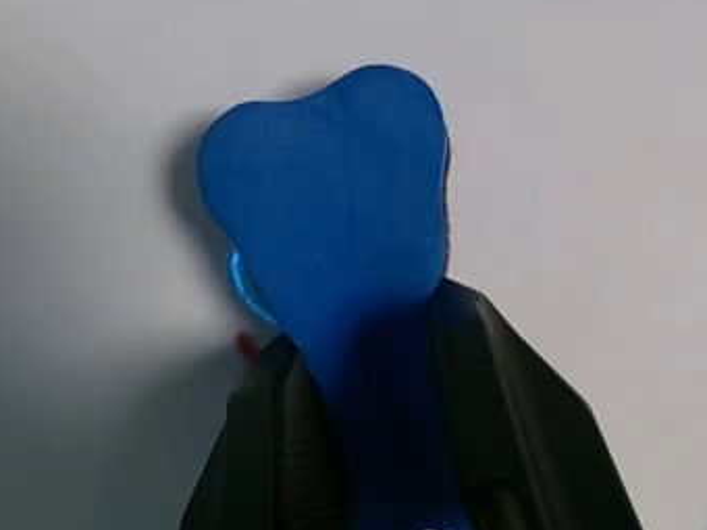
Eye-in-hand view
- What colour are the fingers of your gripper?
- The gripper's fingers are black.
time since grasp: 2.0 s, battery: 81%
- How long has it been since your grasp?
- It has been 2.0 seconds since the grasp.
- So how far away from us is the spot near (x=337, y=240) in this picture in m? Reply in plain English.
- The camera is 0.129 m from the spot near (x=337, y=240).
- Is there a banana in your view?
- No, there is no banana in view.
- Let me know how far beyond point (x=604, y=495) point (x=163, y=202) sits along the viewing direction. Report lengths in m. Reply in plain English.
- Around 0.075 m deeper.
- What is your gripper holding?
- A blue object with a rounded, two-lobed end.
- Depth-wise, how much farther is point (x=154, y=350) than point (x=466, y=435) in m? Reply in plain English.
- Just about 0.072 m.
